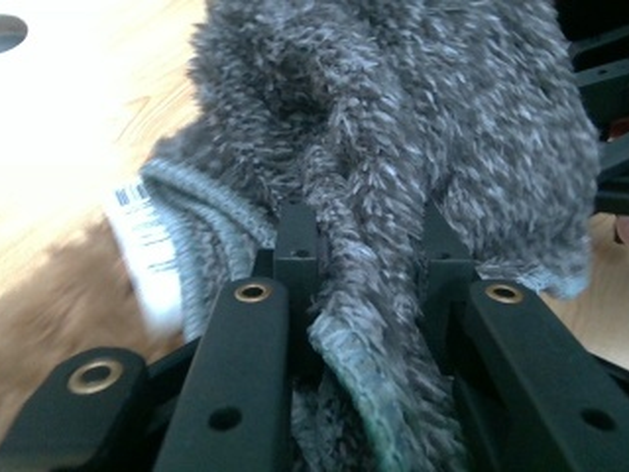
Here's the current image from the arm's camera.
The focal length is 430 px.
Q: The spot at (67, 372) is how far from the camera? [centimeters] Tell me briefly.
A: 6.1cm, roughly.
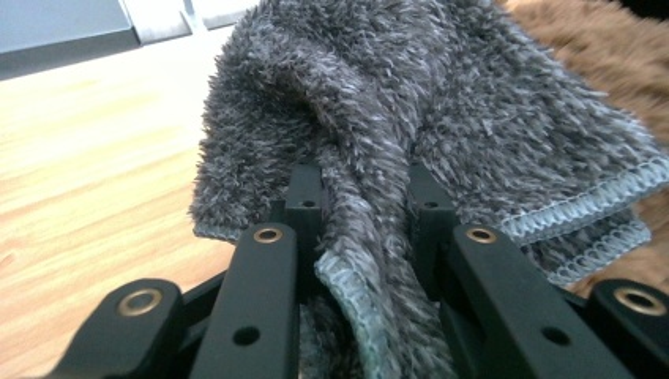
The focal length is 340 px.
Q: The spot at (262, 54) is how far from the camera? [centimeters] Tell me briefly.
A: 12.0cm, roughly.
